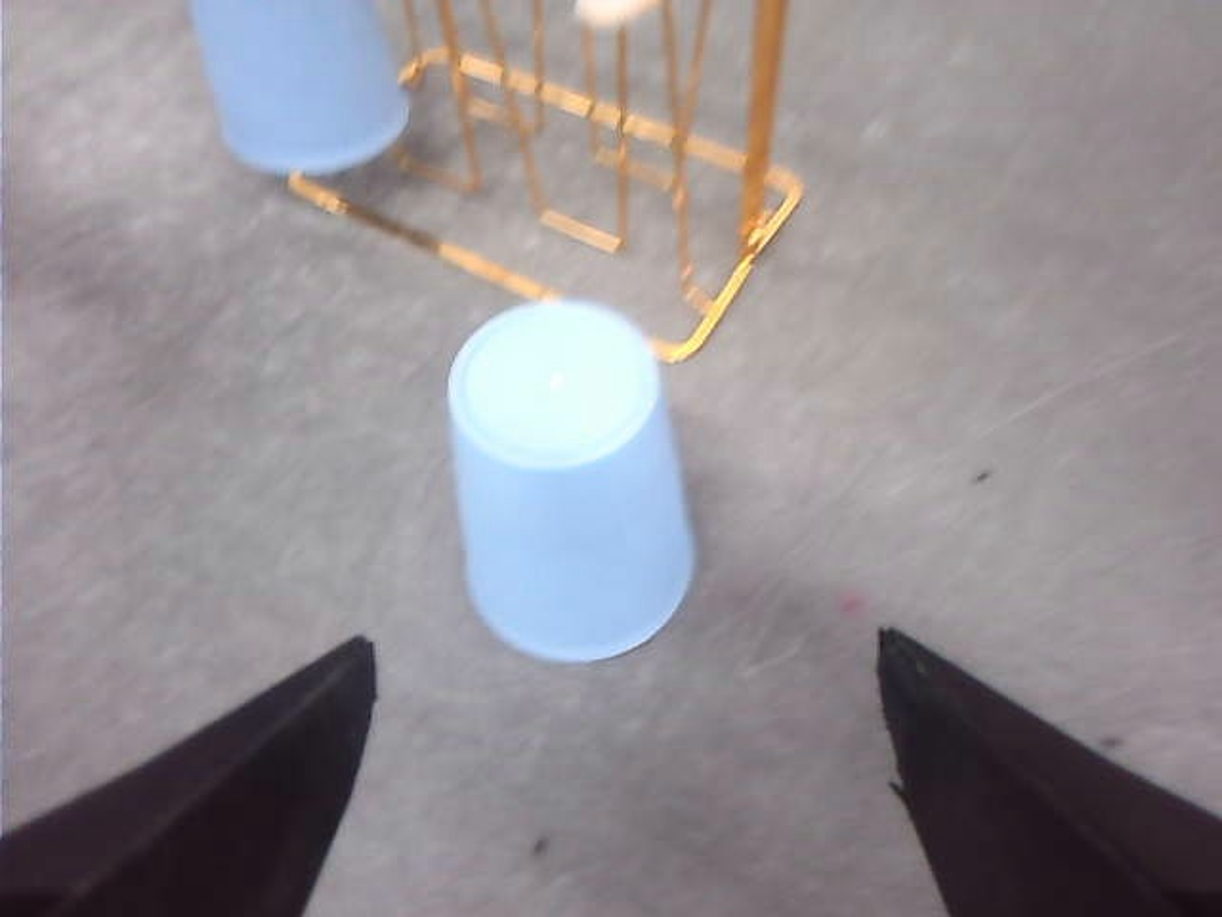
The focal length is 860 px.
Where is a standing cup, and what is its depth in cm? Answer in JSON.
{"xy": [564, 480], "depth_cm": 22.1}
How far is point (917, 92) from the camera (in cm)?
45.8
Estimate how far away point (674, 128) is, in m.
0.44
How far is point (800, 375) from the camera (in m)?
0.36
